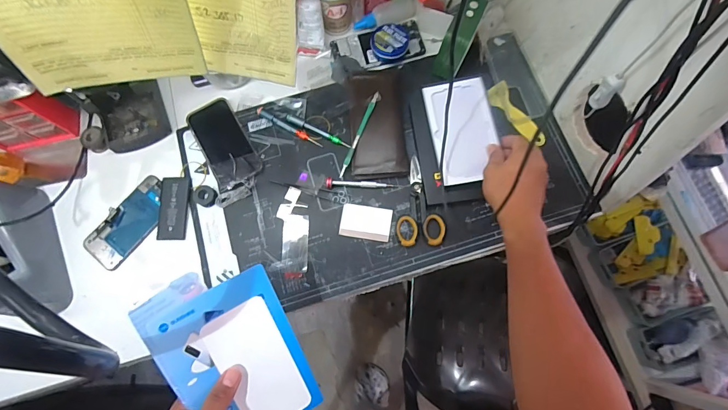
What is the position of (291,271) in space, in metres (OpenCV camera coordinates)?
(-0.106, 0.097, 0.531)

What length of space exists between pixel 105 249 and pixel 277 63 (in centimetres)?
46.3

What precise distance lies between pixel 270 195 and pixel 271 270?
0.116 m

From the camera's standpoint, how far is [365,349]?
122.2 centimetres

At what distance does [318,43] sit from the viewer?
60.4cm

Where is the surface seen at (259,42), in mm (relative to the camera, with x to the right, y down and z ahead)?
(-75, -116, 260)

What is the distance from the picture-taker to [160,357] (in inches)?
13.41

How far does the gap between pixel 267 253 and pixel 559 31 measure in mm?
534

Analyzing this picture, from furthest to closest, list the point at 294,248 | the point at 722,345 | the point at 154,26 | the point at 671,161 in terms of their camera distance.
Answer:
the point at 722,345 → the point at 294,248 → the point at 671,161 → the point at 154,26

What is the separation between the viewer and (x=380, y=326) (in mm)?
1238

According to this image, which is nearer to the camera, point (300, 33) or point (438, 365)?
point (300, 33)

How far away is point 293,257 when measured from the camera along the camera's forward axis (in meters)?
0.542

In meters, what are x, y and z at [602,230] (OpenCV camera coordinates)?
(0.632, 0.067, 0.960)

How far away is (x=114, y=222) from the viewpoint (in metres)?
0.565

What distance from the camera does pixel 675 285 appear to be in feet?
2.963

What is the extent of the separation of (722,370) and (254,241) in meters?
1.064

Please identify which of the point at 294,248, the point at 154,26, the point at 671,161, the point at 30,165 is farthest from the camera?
the point at 30,165

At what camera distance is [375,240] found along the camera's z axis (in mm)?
540

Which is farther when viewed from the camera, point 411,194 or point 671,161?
point 411,194

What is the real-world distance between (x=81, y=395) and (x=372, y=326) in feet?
2.913

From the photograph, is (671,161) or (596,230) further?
(596,230)

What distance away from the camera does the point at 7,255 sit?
0.493 metres

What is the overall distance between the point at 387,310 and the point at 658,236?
2.586 ft
